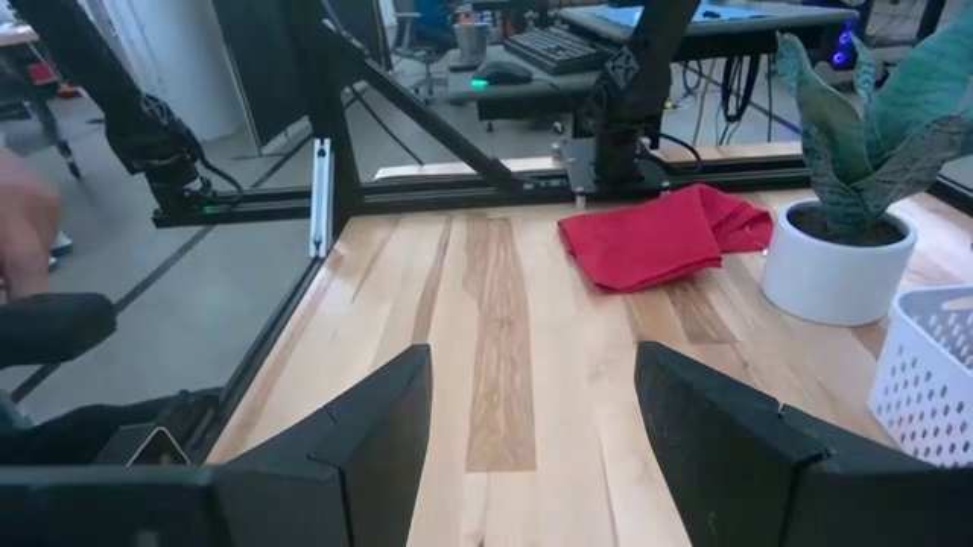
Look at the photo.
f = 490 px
remaining stroke from the gripper tips to the potted plant: 11 inches
remaining stroke from the gripper tips to the red cloth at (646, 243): 15 inches
the potted plant offset left or right of the fingertips: 11 inches to the right
the red cloth offset from gripper (L/R): 6 inches to the right
